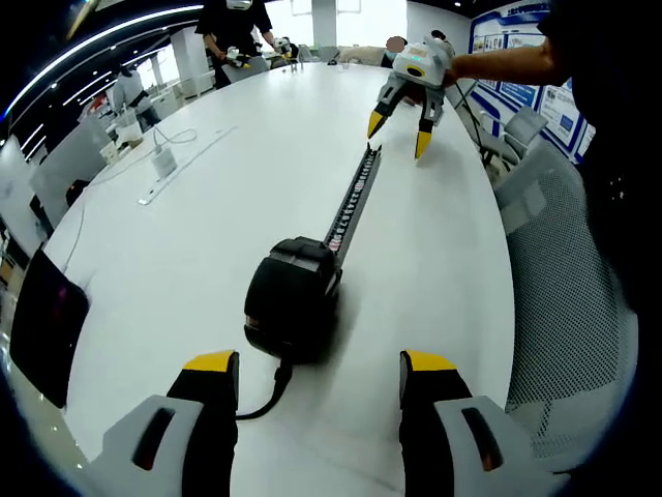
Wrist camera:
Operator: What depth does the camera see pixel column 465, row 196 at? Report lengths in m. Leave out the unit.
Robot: 0.293
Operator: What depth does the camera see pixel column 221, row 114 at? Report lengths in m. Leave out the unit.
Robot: 0.545
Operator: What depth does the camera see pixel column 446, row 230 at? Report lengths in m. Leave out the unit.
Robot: 0.252
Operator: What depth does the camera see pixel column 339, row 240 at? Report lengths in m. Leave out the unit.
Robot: 0.232
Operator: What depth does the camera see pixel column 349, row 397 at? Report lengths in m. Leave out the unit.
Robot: 0.154
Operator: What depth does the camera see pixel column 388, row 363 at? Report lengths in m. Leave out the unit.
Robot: 0.169
